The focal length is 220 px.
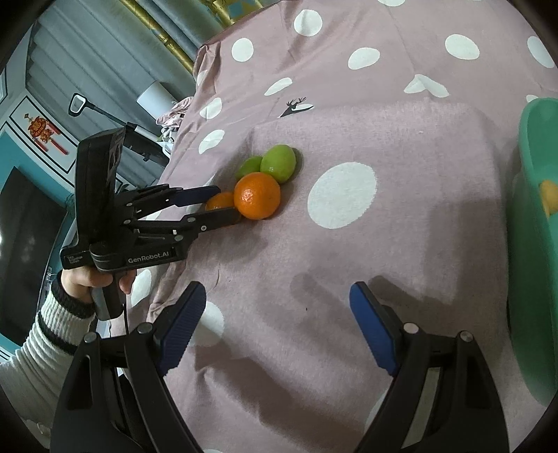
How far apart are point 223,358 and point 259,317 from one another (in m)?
0.05

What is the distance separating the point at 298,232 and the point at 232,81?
0.51 m

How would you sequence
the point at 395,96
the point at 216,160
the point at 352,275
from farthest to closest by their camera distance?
the point at 216,160
the point at 395,96
the point at 352,275

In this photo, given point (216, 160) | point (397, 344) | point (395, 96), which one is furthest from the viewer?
point (216, 160)

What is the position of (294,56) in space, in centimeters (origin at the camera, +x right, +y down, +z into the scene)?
(3.3, -38.8, 37.2)

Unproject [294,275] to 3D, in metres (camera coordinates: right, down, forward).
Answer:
(0.011, 0.039, 0.168)

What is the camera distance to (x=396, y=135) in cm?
16.5

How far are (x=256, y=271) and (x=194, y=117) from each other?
0.52m

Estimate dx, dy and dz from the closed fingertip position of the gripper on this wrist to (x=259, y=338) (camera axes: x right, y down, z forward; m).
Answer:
(-0.018, 0.052, 0.024)

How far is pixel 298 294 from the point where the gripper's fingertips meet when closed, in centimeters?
3.4

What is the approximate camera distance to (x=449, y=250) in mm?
96

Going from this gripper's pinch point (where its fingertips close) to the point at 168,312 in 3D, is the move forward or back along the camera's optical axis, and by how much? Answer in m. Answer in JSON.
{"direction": "back", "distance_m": 0.048}

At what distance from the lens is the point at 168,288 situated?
21.1 cm

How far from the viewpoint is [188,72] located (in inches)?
34.49

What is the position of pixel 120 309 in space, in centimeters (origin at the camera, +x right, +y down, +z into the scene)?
(-18.3, 9.4, 18.2)

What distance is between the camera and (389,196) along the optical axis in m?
0.15

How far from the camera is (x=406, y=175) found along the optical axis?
146 millimetres

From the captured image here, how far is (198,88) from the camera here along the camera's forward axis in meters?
0.48

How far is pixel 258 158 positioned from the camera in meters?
0.24

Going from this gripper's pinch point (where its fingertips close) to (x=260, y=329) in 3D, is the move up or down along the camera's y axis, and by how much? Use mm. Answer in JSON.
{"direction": "down", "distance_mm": 45}

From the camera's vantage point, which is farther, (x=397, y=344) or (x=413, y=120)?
(x=413, y=120)

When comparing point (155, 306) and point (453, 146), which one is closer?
point (453, 146)

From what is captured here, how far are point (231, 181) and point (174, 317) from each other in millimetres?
200

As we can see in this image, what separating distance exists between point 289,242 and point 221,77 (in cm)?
54.0

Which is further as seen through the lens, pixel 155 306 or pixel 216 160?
pixel 216 160

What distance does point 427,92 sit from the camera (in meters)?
0.15

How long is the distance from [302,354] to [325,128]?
0.708 feet
